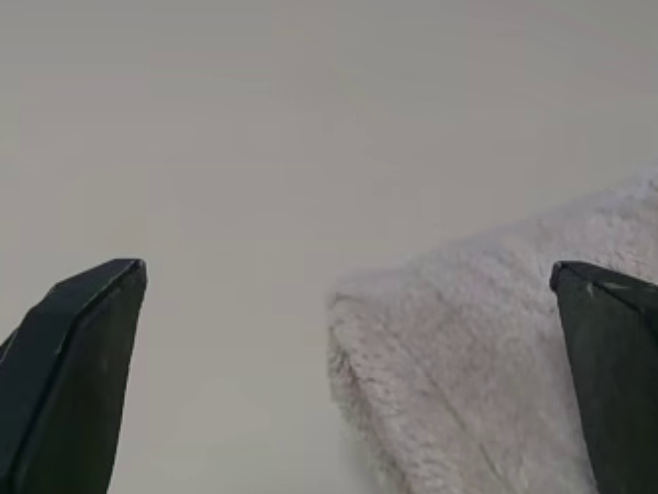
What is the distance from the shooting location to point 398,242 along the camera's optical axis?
317 mm

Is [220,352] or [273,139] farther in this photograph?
[273,139]

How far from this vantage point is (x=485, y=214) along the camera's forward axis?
334mm

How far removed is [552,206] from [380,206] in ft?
0.239

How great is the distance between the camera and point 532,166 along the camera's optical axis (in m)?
0.368

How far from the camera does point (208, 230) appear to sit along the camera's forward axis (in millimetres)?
323

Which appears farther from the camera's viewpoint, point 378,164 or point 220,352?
point 378,164

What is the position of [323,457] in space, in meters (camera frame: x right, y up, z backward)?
(-0.002, -0.061, -0.227)

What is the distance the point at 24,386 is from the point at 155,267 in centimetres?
21.9

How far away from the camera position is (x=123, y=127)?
15.87 inches

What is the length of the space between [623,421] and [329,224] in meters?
0.230

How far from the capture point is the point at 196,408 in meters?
0.241

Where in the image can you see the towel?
[491,370]

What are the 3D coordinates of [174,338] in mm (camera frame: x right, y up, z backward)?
(-53, -32, -267)

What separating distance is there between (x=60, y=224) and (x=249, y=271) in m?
0.092

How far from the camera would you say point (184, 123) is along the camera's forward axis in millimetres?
407

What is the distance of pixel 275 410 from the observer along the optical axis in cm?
24.2
